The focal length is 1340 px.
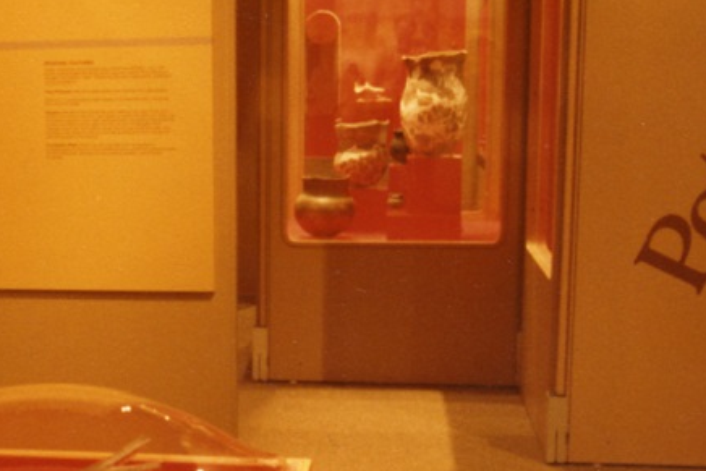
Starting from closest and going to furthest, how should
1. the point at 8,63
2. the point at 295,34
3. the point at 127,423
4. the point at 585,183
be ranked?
the point at 127,423 < the point at 8,63 < the point at 585,183 < the point at 295,34

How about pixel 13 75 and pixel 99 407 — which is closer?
pixel 99 407

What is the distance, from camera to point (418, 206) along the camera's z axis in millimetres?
6482

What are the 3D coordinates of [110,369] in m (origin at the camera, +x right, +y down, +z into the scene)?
(-0.68, 0.38, 3.69)

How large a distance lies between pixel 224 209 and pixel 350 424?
224 cm

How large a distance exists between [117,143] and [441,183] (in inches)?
119

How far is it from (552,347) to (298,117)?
180 cm

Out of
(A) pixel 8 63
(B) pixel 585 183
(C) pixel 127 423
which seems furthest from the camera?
(B) pixel 585 183

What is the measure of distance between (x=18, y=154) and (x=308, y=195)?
111 inches

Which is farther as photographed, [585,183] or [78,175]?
[585,183]

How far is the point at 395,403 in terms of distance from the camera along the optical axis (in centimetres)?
605

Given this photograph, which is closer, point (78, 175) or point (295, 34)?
point (78, 175)

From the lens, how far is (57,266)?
3.67 metres

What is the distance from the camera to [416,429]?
5647 millimetres

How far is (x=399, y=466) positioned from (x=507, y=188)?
1.62 metres

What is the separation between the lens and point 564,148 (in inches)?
203

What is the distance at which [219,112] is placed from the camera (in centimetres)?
362

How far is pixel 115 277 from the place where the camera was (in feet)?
12.0

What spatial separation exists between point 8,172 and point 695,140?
2.62 m

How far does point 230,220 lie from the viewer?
12.0 ft

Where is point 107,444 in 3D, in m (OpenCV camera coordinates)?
(-0.38, 0.33, 2.06)

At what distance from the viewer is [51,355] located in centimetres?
370

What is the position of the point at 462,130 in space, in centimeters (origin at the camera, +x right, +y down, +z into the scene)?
(51, -50, 652)
